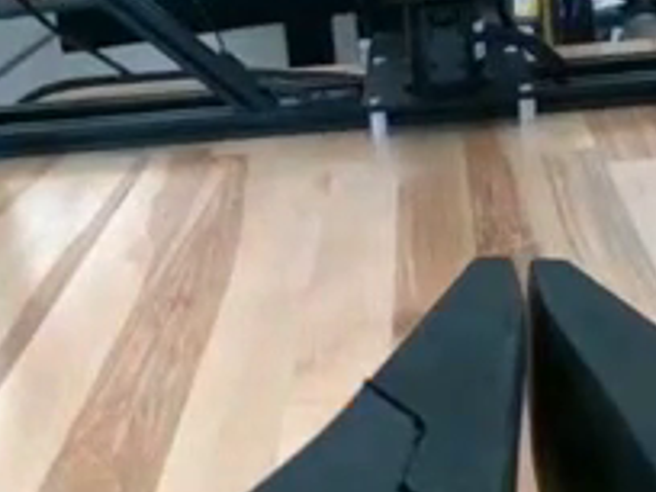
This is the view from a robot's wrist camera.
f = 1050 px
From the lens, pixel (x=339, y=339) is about 19.6 inches away.
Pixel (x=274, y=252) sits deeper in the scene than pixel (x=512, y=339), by 19.9 inches.
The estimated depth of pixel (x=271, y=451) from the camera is 16.7 inches.
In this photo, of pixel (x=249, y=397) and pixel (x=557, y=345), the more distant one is pixel (x=249, y=397).
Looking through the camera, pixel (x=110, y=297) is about 22.3 inches away.
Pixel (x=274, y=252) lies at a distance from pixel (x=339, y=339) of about 4.2 inches.
